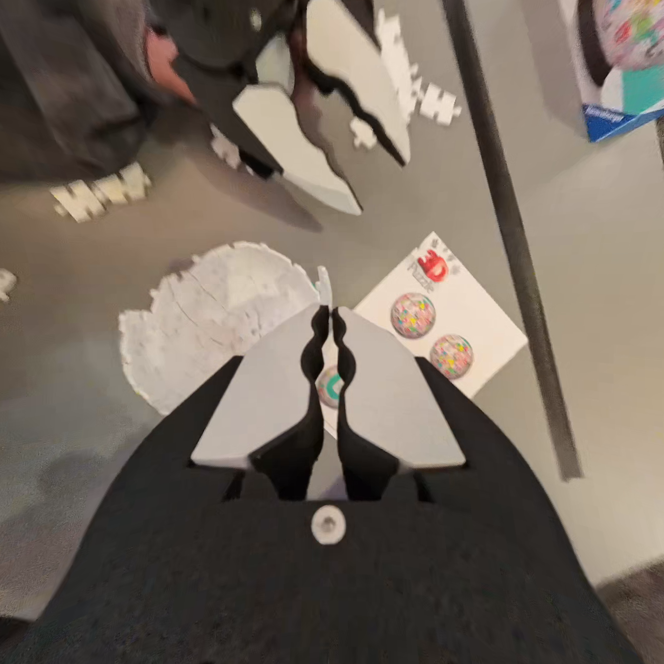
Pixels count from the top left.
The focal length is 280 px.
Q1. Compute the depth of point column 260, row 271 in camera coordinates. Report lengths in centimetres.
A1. 21.7 centimetres

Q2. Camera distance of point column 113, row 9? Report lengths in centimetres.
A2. 16.8 centimetres

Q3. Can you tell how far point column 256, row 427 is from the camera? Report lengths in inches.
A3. 2.8 inches

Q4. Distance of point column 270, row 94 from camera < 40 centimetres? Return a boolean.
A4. True

